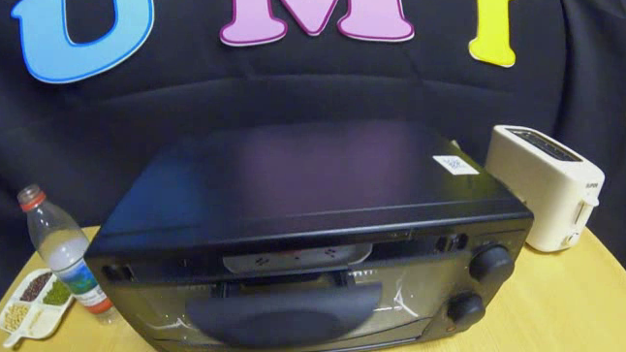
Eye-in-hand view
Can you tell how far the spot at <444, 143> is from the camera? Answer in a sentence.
That's 300 millimeters.
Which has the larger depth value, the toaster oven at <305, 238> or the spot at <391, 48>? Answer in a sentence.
The spot at <391, 48> sits farther back.
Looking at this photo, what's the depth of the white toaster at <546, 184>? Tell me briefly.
About 381 millimeters.
